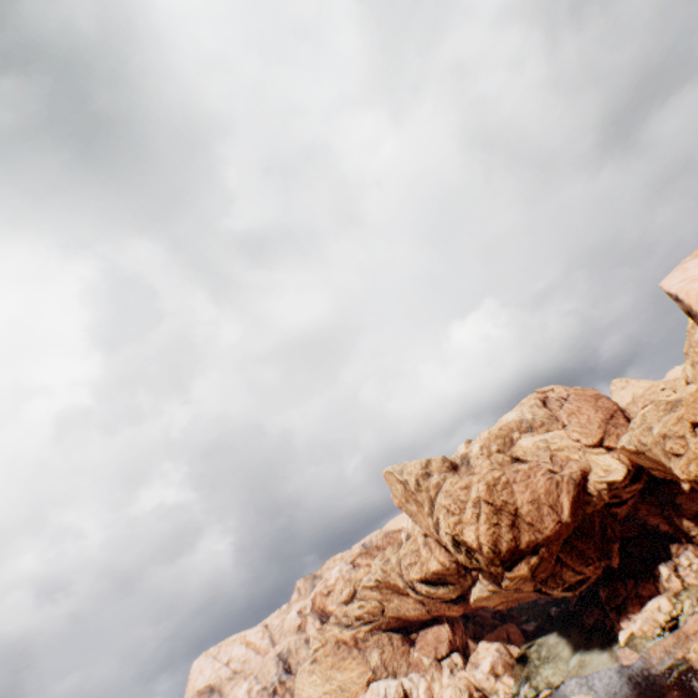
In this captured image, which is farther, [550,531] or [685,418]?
[550,531]

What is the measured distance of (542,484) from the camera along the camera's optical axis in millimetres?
73938

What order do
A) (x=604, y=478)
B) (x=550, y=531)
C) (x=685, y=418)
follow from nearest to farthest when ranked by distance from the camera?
(x=685, y=418) → (x=550, y=531) → (x=604, y=478)

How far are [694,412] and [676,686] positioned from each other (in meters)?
33.6

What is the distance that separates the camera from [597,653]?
79.5 metres

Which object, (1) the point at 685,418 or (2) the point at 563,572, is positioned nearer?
(1) the point at 685,418

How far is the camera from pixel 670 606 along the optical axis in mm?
75090

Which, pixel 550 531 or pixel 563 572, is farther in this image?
pixel 563 572

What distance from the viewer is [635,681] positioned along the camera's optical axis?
65.0 metres

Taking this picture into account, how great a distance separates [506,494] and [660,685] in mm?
28849

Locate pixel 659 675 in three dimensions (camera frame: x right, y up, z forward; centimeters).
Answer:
(4220, -4337, 6222)

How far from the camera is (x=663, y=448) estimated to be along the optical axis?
64489 mm

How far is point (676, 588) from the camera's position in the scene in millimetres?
77205

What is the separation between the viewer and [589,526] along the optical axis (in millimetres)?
78385

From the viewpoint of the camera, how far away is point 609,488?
76.8m

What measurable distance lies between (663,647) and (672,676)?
10521mm

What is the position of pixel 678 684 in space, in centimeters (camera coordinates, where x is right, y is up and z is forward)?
(4130, -4112, 5726)

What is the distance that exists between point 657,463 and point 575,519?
1570 cm

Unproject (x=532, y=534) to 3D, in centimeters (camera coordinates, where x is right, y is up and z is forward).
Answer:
(2918, -2822, 7209)

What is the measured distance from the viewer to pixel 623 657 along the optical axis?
72.4m

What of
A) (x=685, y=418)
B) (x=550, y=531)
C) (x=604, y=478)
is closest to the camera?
(x=685, y=418)

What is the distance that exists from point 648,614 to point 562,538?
2064 cm

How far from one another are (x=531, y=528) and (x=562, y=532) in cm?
486
